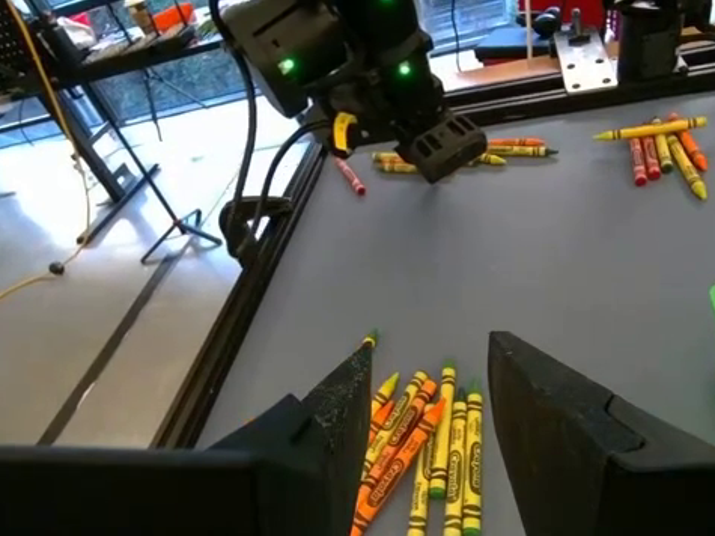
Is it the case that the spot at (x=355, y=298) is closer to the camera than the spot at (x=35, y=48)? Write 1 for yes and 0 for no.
1
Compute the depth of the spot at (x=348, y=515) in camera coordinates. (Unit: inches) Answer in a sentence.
I'd estimate 3.0 in.
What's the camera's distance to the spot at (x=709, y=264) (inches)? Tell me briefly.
12.5 in, roughly.
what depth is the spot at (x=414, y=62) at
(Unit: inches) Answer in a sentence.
The spot at (x=414, y=62) sits about 14.5 in away.
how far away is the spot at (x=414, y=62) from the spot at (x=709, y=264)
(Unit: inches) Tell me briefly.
Just about 9.9 in.
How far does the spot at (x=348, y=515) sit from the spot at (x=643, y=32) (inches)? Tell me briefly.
Just about 21.2 in.
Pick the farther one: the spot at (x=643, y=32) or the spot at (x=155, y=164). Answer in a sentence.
The farther one is the spot at (x=155, y=164).
